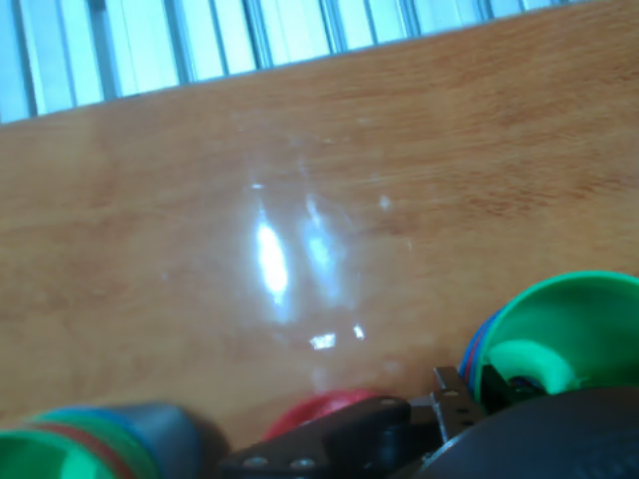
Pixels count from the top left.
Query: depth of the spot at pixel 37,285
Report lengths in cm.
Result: 35.2 cm
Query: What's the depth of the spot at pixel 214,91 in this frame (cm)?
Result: 35.8 cm
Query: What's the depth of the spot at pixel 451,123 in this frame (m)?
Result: 0.347 m
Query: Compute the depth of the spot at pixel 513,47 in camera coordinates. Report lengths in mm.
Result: 349 mm
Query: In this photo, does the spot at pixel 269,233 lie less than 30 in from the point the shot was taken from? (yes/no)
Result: yes
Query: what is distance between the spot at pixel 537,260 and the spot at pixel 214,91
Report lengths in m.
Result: 0.211 m
